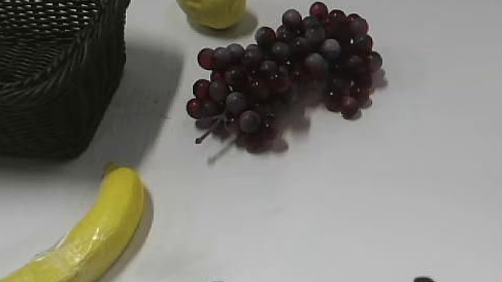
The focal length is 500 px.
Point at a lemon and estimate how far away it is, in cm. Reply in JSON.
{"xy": [212, 4], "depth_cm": 53.0}
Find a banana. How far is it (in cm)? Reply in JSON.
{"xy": [67, 260], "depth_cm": 35.5}
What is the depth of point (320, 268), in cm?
38.4
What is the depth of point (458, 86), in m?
0.503
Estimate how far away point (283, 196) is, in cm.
42.5
